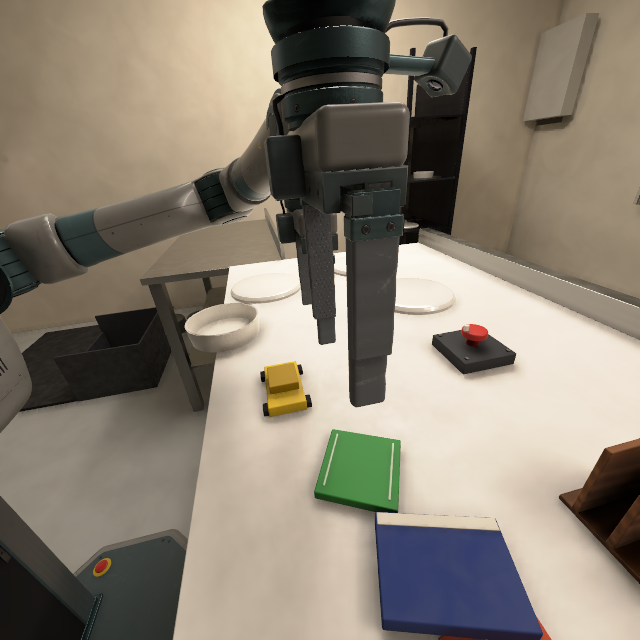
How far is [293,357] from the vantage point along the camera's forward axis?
70.6 centimetres

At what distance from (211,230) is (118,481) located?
1.792 meters

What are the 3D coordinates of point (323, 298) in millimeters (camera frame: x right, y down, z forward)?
(4, -23, 321)

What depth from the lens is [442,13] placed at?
2.602m

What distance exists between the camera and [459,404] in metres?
0.541

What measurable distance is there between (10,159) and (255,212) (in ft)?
6.407

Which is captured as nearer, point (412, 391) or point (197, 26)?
point (412, 391)

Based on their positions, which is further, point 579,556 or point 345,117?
point 579,556

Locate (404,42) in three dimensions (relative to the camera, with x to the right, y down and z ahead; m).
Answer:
(0.745, -2.445, 2.635)

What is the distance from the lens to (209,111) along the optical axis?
2554mm

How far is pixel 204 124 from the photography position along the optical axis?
2586 mm

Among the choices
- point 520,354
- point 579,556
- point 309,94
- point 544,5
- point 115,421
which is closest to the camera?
point 309,94

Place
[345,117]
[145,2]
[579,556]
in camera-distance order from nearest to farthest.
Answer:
[345,117]
[579,556]
[145,2]

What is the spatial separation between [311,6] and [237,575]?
19.44 inches

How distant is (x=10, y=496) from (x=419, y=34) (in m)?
4.280

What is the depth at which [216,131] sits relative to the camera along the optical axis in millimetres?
2627

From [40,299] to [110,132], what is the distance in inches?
68.34

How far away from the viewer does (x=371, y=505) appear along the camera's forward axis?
0.381m

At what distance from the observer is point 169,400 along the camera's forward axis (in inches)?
77.46

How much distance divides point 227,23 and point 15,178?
2134mm

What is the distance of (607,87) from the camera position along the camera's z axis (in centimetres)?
254.2

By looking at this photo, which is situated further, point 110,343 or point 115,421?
point 110,343

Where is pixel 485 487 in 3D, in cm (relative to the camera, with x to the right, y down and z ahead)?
(22.5, 22.7, 40.6)
